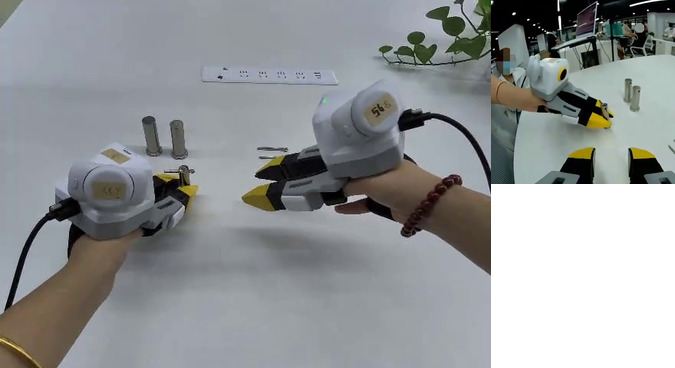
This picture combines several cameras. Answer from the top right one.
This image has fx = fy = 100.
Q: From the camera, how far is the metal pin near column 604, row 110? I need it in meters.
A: The camera is 0.183 m from the metal pin near column 604, row 110.
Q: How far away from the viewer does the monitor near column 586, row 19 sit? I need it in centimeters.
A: About 59.5 cm from the camera.
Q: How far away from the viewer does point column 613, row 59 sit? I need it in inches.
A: I'd say 71.3 in.
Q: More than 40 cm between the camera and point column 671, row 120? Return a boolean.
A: False
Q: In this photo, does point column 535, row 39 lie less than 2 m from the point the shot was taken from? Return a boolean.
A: False
